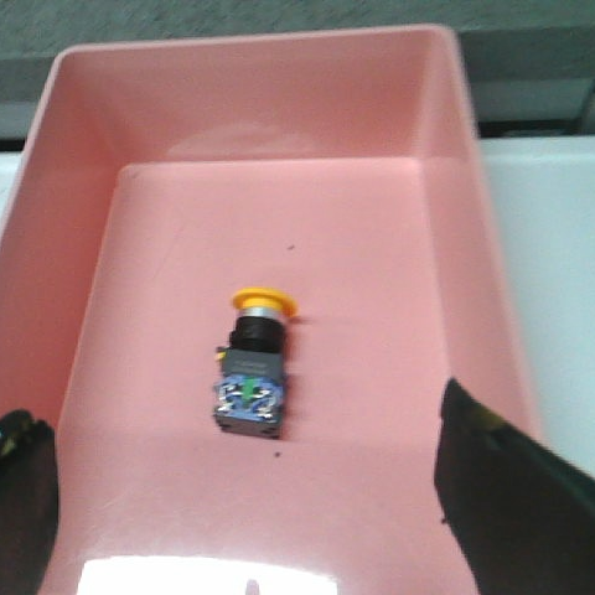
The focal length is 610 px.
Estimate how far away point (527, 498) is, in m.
0.084
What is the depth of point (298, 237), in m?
0.397
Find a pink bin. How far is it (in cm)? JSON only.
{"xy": [305, 164], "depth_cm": 42.9}
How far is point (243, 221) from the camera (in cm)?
40.9
